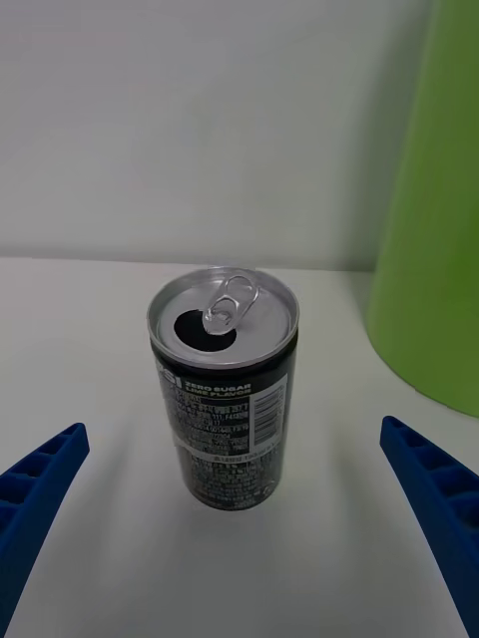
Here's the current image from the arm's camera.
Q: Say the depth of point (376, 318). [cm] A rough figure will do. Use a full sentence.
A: From the viewpoint of this photo, point (376, 318) is 26 centimetres away.
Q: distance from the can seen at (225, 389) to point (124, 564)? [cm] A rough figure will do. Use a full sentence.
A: A straight line from the can seen at (225, 389) to point (124, 564) would be 10 centimetres long.
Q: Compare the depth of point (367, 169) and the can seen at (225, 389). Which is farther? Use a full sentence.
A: Ranking point (367, 169) and the can seen at (225, 389) by depth, the farther comes out as point (367, 169).
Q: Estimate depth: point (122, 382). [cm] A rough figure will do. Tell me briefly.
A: From the lens, point (122, 382) is about 25 centimetres away.
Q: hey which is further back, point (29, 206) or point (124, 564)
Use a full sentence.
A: Of the pair point (29, 206) and point (124, 564), the one farther out is point (29, 206).
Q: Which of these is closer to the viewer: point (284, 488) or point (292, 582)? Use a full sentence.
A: Comparing point (284, 488) and point (292, 582), the smaller distance from the camera belongs to point (292, 582).
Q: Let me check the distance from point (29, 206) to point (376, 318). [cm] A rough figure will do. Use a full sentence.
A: The vector from point (29, 206) to point (376, 318) has a length of 30 centimetres.
